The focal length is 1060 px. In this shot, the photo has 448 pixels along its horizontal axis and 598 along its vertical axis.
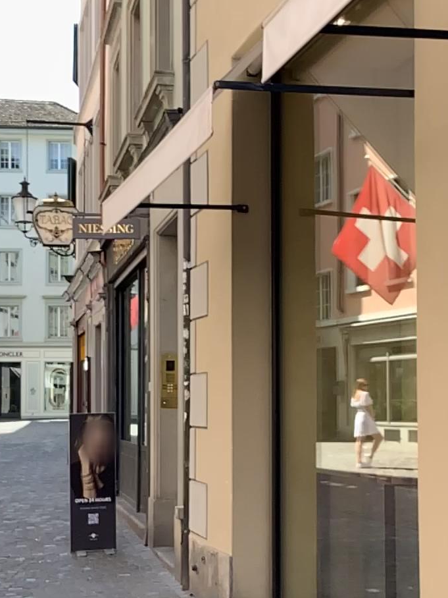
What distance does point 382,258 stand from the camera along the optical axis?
13.7 ft

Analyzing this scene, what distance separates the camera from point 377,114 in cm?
428

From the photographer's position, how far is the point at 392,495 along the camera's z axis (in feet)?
14.6

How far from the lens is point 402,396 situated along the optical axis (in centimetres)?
412

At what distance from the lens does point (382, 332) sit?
13.9 feet
